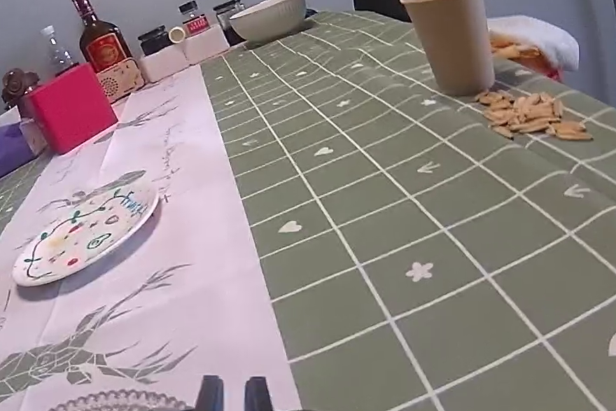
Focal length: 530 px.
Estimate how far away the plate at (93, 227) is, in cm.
47.0
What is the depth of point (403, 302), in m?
0.230
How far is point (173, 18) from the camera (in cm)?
110.3
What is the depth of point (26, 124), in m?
0.918
